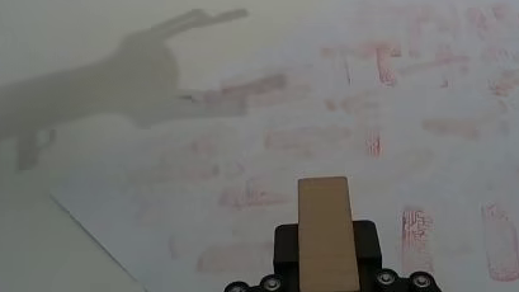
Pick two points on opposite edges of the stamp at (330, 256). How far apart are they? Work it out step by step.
Real size ≈ 1.7 cm
Edges: (299, 258), (357, 256)
Apparent size = sqrt((357 - 299)^2 + (258 - 256)^2) = 58 px
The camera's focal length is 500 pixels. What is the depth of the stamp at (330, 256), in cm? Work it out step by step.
Depth = focal length * real size / apparent size = 500 * 1.7 / 58 = 14.7 cm
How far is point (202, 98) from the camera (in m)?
0.270
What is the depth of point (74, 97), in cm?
27.5
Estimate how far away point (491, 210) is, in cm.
21.3
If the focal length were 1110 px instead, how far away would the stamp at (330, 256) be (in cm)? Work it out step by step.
Depth = focal length * real size / apparent size = 1110 * 1.7 / 58 = 32.5 cm
